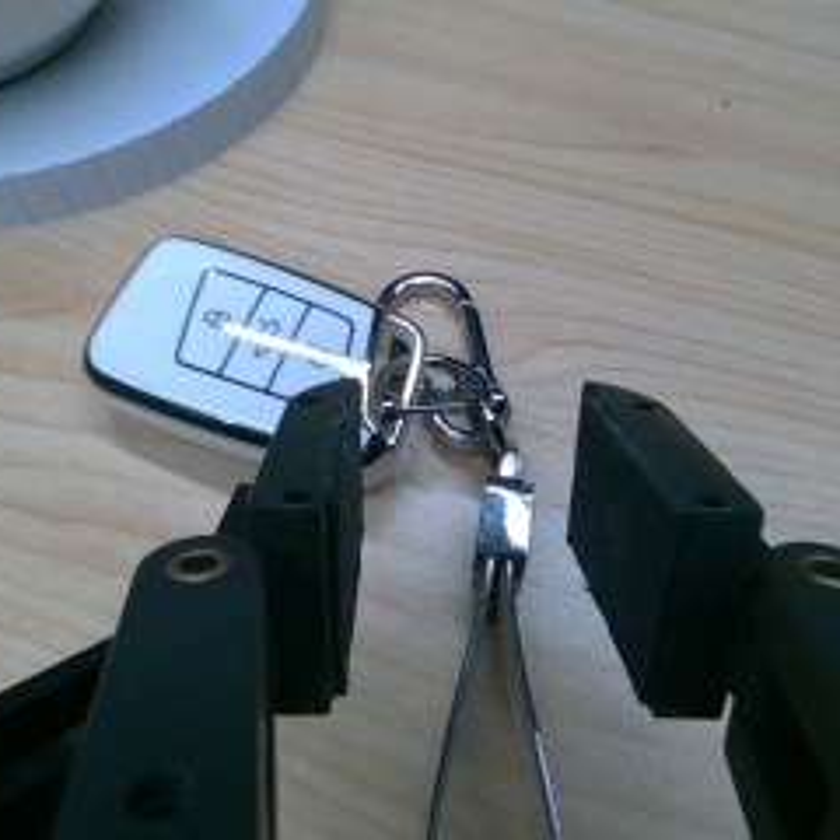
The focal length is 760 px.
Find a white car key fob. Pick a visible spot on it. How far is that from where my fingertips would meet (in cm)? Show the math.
Where the fingertips would meet: pixel (468, 464), depth: about 11.2 cm
White car key fob: pixel (222, 334), depth: about 14.6 cm
Forward = object depth - fingertip depth = 14.6 - 11.2 = 3.4 cm
Right of the fingertips: about -4.5 cm
Down from the fingertips: about -2.3 cm
Straight-line distance = sqrt(forward^2 + right^2 + down^2) = sqrt(3.4^2 + (-4.5)^2 + (-2.3)^2) = 6.1 cm
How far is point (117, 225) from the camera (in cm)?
18.6
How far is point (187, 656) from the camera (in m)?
0.059
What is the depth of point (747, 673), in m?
0.072
